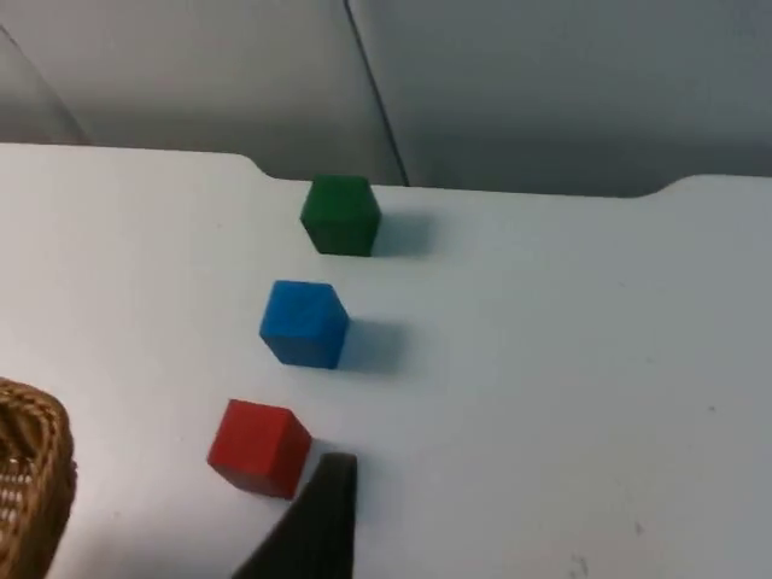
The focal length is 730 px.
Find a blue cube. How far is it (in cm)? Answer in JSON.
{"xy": [304, 326], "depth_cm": 54.5}
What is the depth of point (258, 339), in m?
0.621
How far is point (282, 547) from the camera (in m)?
0.085
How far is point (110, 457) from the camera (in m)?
0.591
